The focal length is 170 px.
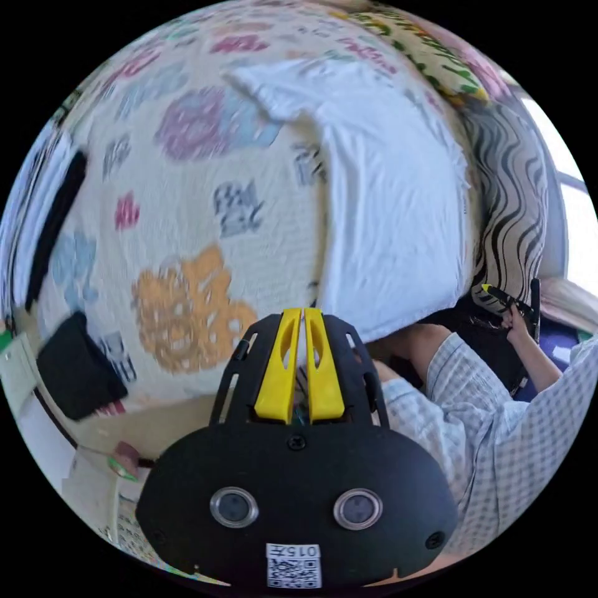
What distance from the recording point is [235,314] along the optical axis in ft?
0.774
